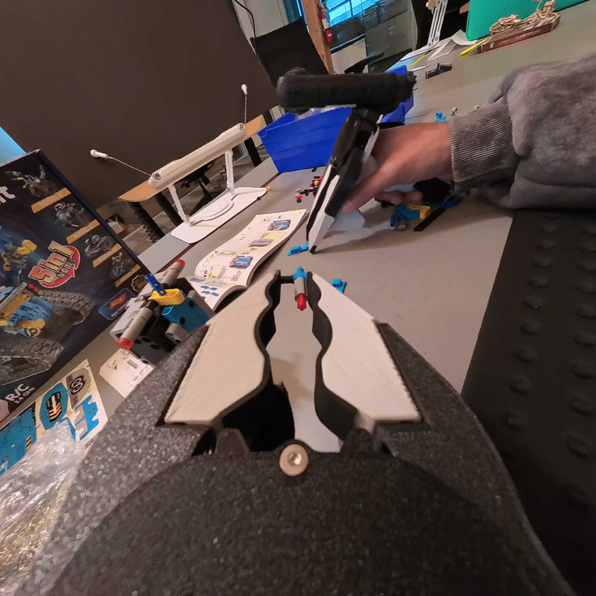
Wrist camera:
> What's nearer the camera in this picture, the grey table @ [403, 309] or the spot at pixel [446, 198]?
Of the grey table @ [403, 309] and the spot at pixel [446, 198], the lower depth value goes to the grey table @ [403, 309].
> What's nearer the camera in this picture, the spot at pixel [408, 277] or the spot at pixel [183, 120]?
In the depth comparison of the spot at pixel [408, 277] and the spot at pixel [183, 120], the closer one is the spot at pixel [408, 277].
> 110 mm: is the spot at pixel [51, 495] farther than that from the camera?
Yes
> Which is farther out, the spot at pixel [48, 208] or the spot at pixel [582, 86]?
Looking at the spot at pixel [48, 208] and the spot at pixel [582, 86], the one further back is the spot at pixel [48, 208].
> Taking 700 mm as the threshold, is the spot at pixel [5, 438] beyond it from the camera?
No
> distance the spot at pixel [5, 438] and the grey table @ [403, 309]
A straight line from the spot at pixel [5, 438] to the grey table @ [403, 309] would be 478 mm long.
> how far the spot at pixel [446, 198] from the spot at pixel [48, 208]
The direct distance between the spot at pixel [446, 198] and the spot at pixel [48, 208] works out to 496 mm.
